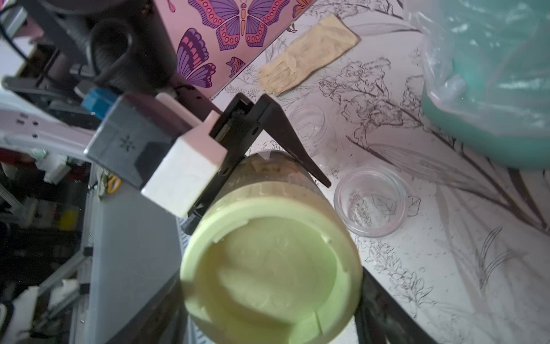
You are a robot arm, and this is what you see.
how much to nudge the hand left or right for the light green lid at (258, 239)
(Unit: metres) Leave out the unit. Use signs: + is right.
-0.005
